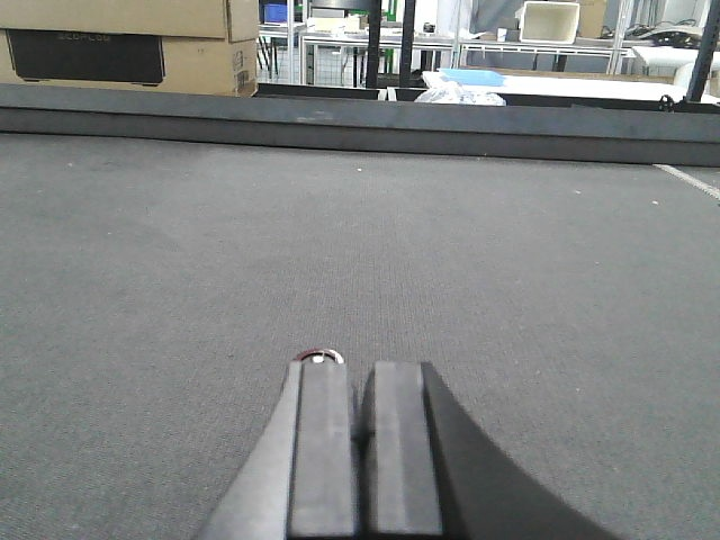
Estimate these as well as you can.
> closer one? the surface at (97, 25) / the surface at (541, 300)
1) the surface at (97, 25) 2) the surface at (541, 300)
2
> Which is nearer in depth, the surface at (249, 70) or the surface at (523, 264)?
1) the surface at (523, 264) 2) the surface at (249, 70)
1
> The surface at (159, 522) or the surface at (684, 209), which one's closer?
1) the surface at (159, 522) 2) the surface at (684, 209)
1
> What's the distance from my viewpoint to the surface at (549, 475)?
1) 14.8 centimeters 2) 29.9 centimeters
2
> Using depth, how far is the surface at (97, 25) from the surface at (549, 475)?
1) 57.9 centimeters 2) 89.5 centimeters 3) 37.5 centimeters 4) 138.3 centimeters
2
